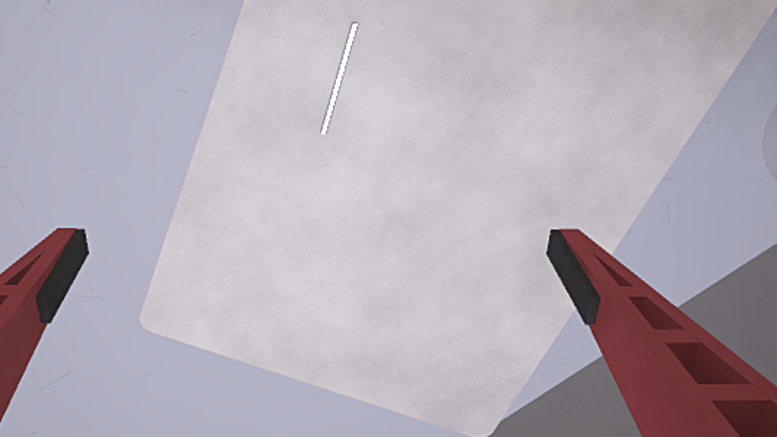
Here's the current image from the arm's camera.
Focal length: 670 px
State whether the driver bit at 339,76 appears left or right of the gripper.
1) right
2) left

1

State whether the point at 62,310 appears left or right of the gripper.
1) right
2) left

2

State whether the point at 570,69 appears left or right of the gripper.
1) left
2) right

2

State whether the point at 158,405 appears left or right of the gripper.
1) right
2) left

2

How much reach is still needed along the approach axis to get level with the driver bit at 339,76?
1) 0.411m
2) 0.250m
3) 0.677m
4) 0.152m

2

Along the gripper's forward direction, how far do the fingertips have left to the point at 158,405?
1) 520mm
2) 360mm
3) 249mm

3

